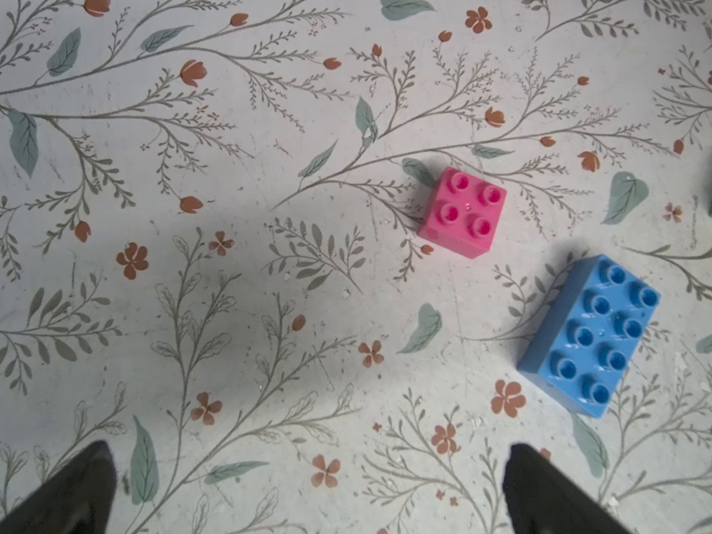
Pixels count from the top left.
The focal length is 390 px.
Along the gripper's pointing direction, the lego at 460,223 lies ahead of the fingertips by 10.8 centimeters.
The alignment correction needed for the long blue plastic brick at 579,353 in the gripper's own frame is 11.7 centimeters right and 3.1 centimeters down.
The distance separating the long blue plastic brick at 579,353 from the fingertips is 14.1 centimeters.
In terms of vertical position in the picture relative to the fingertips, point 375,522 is further down.
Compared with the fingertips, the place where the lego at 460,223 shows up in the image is higher.
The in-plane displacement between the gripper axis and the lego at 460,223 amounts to 6.9 centimeters right and 1.2 centimeters up.
